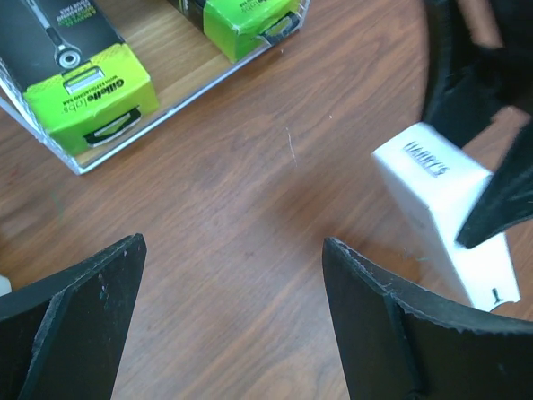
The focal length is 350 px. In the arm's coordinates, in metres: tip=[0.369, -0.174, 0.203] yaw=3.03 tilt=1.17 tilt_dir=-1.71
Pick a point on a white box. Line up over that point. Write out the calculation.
White box: at (436, 184)
Where the gripper would land: (228, 278)
Offset right in the picture ≈ 0.106 m
Offset up in the picture ≈ 0.035 m
Picture right, in the arm's axes = (cos(yaw), sin(yaw)) = (cos(3.03), sin(3.03)) = (-0.994, 0.111)
Picture up, in the arm's axes = (-sin(yaw), cos(yaw)) = (-0.111, -0.994)
Move = offset right · picture right + offset up · picture up = 0.106 · (-0.994, 0.111) + 0.035 · (-0.111, -0.994) = (-0.109, -0.023) m
Goal = tip + move = (0.369, -0.174) + (-0.109, -0.023) = (0.260, -0.197) m
Distance to move = √((-0.109)² + (-0.023)²) = 0.111 m
Lined up to begin with (within 0.02 m)? 0.111 ≥ 0.02, so no
